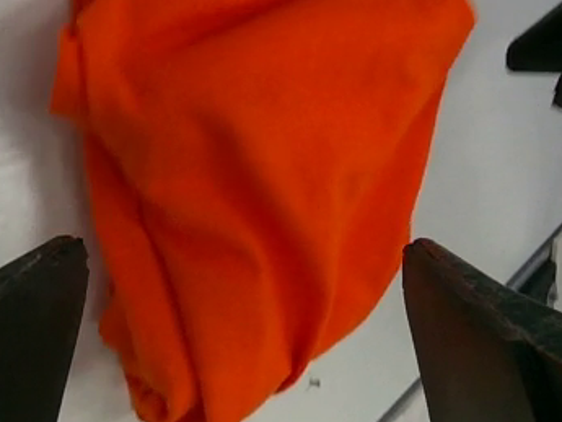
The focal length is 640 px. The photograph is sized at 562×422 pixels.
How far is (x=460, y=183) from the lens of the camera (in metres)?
0.45

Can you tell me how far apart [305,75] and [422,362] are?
101 millimetres

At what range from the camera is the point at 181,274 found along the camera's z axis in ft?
0.67

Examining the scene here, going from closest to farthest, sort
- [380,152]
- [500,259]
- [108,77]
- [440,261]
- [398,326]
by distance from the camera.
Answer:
1. [440,261]
2. [108,77]
3. [380,152]
4. [398,326]
5. [500,259]

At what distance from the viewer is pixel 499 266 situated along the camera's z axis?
0.55 m

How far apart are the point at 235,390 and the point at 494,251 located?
1.198 feet

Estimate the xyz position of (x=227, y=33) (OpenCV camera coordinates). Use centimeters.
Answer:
(-1.6, -5.3, 18.8)

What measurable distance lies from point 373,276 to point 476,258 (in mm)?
258

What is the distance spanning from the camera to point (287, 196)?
0.20 m

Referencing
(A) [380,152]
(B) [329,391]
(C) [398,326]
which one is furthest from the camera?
(C) [398,326]

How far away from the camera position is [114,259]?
20.3 centimetres

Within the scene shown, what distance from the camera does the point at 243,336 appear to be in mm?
218

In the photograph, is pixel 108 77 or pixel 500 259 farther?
pixel 500 259

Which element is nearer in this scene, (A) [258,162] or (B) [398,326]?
(A) [258,162]

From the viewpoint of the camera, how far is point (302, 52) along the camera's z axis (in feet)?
0.65

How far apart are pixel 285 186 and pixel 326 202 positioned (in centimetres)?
1.8

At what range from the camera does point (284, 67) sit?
0.19m

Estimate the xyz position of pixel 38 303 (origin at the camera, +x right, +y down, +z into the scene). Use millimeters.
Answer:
(-45, 17, 119)

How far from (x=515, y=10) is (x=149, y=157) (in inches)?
14.88

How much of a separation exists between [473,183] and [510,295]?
0.38 metres

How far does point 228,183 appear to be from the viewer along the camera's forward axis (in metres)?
0.20

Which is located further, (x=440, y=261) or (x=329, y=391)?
(x=329, y=391)

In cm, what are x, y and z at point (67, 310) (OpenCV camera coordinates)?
(-4.5, 2.1, 13.5)
